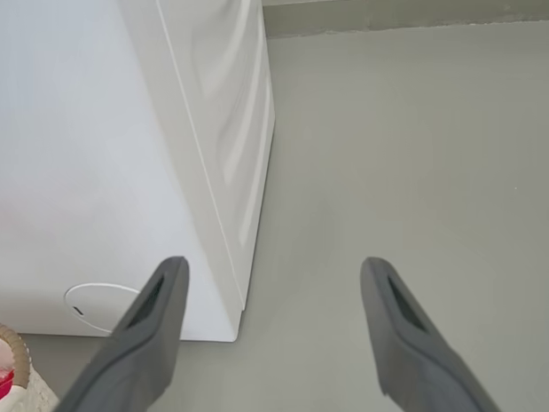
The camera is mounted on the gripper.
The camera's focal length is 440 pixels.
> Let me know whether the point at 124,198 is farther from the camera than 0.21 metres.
yes
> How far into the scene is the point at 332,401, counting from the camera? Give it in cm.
42.5 centimetres
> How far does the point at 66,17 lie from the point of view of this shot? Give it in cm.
22.0 centimetres
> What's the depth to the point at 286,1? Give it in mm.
994 millimetres
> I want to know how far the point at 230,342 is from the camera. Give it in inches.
18.1 inches
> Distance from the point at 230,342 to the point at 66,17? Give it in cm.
34.6 centimetres
